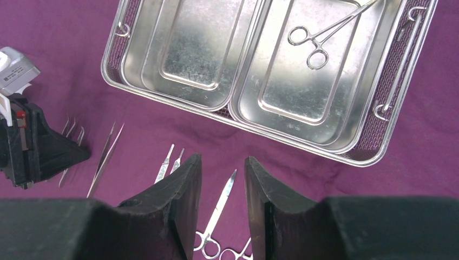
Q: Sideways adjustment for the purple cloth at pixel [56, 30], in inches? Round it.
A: 11in left.
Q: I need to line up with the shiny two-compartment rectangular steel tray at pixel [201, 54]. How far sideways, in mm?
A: 33mm left.
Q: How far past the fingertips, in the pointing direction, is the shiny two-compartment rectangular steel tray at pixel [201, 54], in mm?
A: ~224mm.
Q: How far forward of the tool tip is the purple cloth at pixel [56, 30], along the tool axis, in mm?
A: ~294mm.
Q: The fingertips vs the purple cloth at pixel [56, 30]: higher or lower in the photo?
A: Lower.
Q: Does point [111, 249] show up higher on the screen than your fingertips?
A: No.
